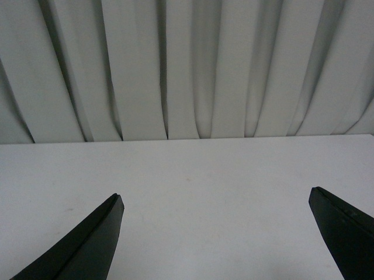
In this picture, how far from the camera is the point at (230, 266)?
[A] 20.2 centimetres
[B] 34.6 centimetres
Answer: [B]
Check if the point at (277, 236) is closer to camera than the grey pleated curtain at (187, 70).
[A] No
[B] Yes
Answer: [B]
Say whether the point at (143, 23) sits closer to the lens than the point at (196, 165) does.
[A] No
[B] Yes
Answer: [B]
